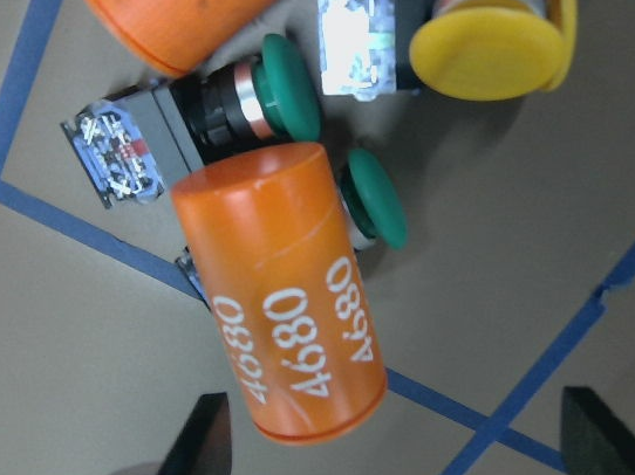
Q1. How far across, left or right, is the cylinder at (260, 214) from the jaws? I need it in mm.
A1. left 34 millimetres

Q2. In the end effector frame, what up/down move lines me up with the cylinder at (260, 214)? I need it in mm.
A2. up 58 millimetres

